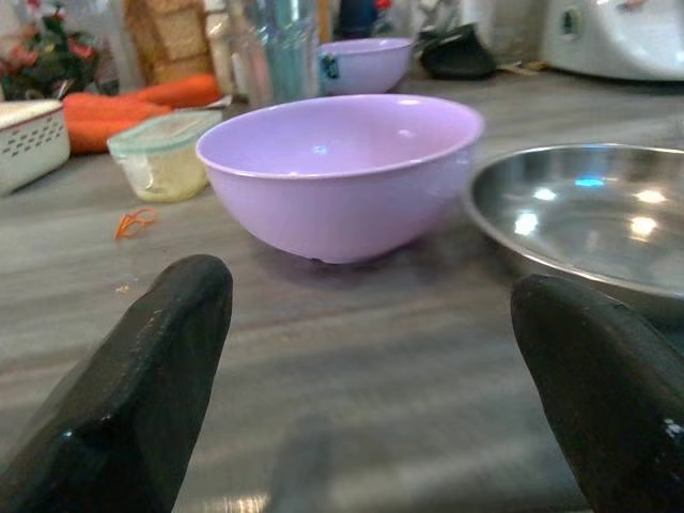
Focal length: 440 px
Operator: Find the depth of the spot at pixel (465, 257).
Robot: 0.219 m
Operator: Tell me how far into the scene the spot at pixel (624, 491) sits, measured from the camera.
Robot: 0.065 m
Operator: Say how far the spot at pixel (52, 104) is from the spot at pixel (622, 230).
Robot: 0.471 m
